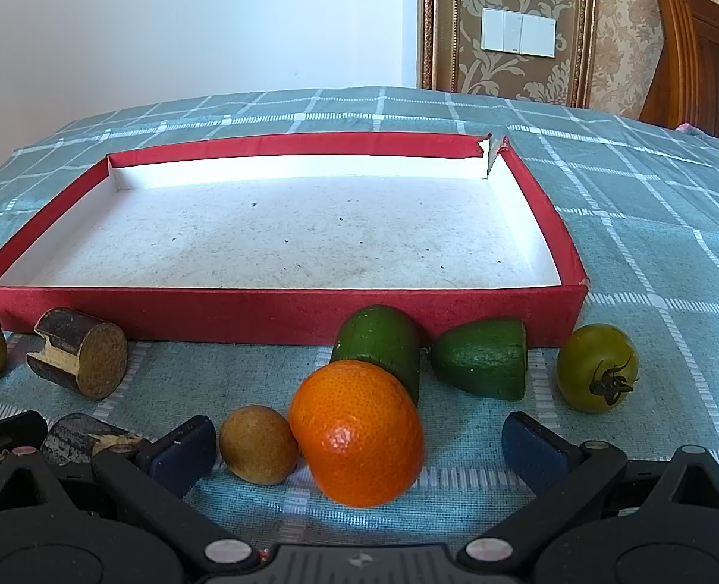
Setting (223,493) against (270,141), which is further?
(270,141)

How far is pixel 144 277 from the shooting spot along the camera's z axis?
229 millimetres

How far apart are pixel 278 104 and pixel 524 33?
21.97 inches

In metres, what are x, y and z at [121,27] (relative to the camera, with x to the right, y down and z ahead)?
(-0.464, -0.527, 0.672)

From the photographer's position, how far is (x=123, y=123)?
54.8 centimetres

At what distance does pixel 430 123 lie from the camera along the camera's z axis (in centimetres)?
45.9

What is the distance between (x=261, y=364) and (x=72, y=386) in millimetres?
82

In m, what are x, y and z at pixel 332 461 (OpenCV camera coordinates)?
(-0.007, 0.045, 0.113)

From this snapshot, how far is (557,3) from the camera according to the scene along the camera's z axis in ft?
2.342

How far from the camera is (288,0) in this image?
719mm

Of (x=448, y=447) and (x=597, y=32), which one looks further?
(x=597, y=32)

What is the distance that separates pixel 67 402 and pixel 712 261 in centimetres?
40.2

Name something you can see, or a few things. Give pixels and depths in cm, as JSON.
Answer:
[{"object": "wood block", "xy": [80, 351], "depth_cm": 14.7}, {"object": "shallow red box", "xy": [245, 311], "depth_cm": 17.3}]

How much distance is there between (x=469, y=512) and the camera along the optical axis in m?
0.126

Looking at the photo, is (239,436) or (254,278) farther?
(254,278)

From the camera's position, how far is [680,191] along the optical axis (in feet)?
1.153

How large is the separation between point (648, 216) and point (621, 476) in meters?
0.304

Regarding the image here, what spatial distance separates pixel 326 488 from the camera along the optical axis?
0.388 feet
